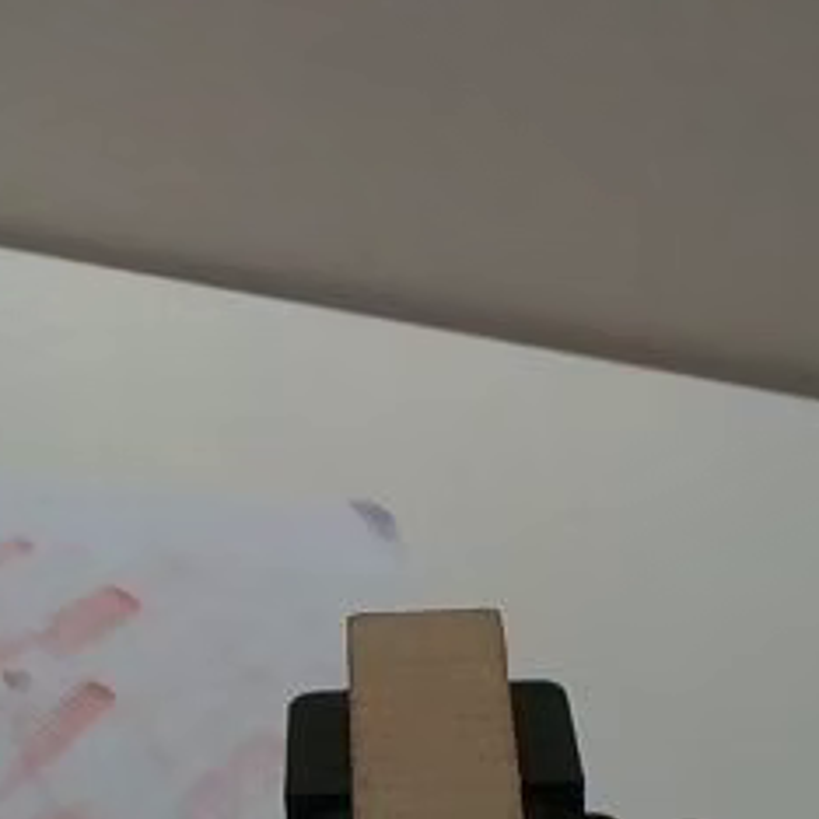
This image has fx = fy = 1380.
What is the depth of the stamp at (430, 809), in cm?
14.8
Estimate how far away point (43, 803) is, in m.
0.274
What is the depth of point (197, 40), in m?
0.366
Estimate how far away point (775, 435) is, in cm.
34.2
